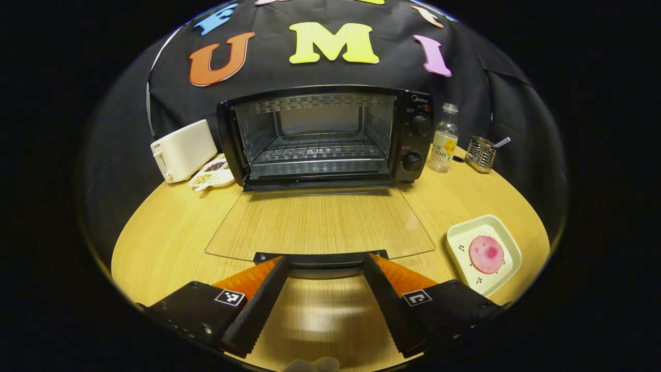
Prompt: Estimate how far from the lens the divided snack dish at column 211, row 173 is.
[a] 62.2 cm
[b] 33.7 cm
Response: b

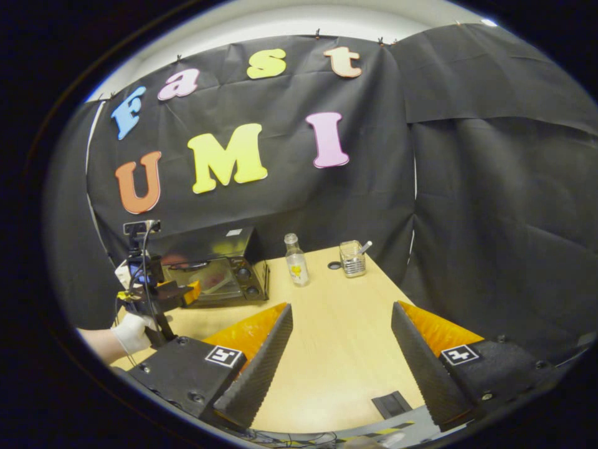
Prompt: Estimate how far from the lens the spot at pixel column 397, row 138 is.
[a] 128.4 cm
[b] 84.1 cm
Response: b

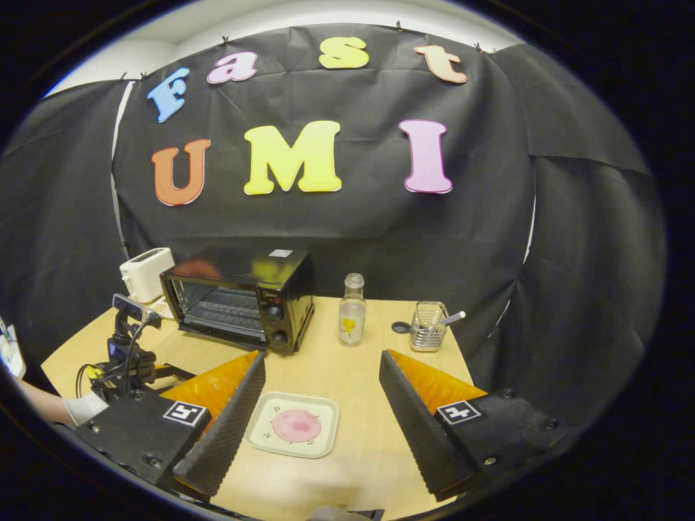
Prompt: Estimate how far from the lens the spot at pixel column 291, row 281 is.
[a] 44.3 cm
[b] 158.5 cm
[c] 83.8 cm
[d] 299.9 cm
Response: a

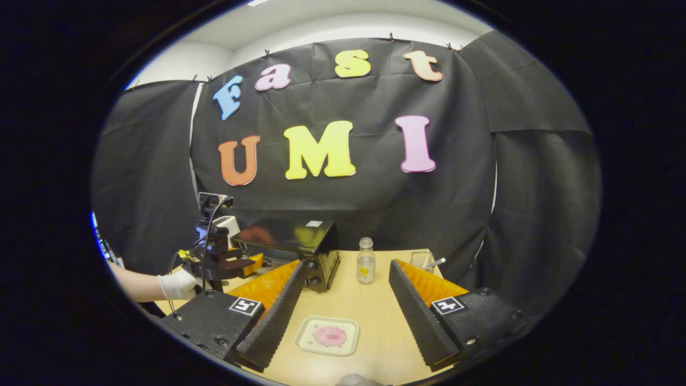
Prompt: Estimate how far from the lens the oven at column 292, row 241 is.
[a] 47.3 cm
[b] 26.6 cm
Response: a

